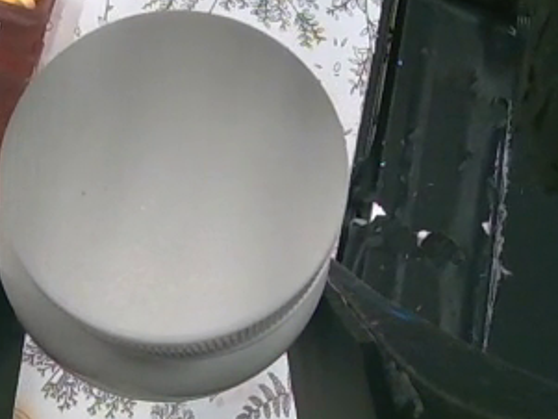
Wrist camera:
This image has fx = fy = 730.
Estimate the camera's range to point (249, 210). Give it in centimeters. 8.1 centimeters
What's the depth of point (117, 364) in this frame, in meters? 0.095 meters
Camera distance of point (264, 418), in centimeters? 29.5 centimeters
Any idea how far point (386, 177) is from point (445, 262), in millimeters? 47 millimeters
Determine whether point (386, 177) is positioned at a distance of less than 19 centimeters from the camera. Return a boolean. false
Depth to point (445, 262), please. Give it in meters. 0.347 meters
